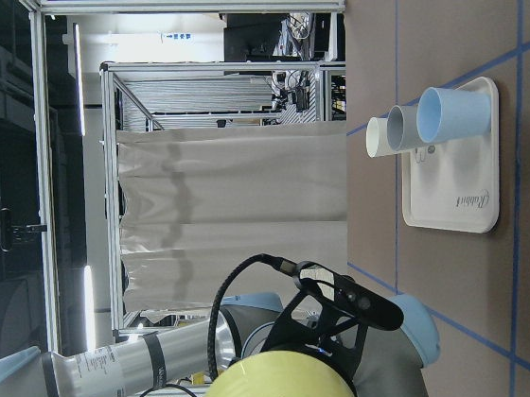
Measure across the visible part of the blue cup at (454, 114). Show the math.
Real size ≈ 6.4 cm
Edge pixels: (454, 90), (454, 138)
Size in the image = 138 - 90 = 48 px
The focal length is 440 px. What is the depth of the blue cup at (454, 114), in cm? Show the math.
Distance from the camera = focal length · real size / size in the image = 440 · 6.4 / 48 = 58.7 cm
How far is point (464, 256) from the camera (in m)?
0.69
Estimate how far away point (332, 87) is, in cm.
214.4
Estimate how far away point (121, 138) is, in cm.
190.2
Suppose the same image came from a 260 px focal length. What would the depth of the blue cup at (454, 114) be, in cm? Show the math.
Distance from the camera = focal length · real size / size in the image = 260 · 6.4 / 48 = 34.7 cm
